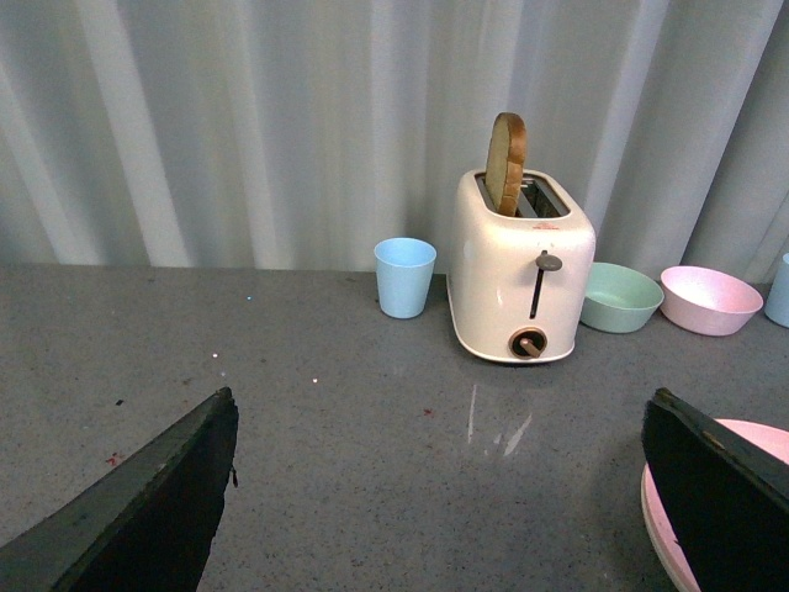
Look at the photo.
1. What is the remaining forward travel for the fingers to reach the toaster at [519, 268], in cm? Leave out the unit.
35.6
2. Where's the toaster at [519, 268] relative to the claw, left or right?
right
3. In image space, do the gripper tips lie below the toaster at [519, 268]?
yes
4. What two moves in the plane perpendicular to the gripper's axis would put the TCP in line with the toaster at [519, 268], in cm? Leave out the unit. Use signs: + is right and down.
(11.5, 14.2)
